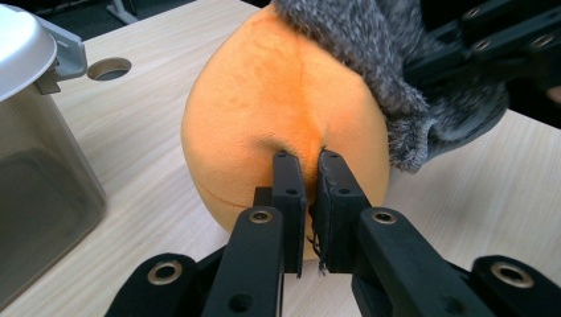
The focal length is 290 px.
Of the two, the surface at (328, 280) and the orange plush ball near (265, 112), the farther is the surface at (328, 280).
The direct distance between the surface at (44, 247) and the orange plush ball near (265, 112) works out to 17.7 cm.
The vector from the surface at (125, 54) to the surface at (187, 222) has a length of 26.3 cm.
Between the surface at (131, 115) and the surface at (44, 247), the object deeper in the scene is the surface at (131, 115).
Comparing the surface at (433, 268) with the surface at (119, 159), the object at greater depth is the surface at (119, 159).
The surface at (187, 222) is at a depth of 21.3 cm.
